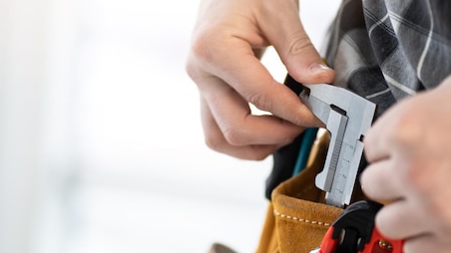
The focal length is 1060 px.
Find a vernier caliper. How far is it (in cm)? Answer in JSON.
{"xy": [342, 136], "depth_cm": 74.9}
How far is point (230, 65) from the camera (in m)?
0.811
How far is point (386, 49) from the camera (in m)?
0.753
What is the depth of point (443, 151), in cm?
59.8
